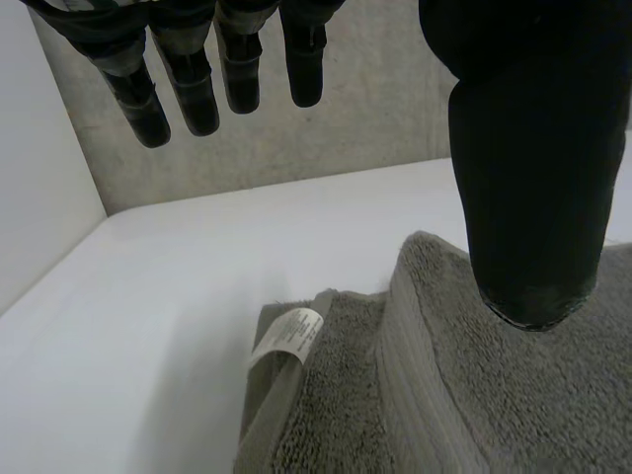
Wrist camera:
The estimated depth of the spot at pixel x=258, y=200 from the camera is 23.5 inches.
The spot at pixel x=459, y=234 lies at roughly 16.3 inches from the camera.
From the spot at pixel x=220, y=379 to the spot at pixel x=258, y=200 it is 14.6 inches.
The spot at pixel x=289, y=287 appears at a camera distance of 14.0 inches.
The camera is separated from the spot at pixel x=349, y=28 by 22.8 inches.
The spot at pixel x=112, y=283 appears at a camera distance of 16.1 inches.
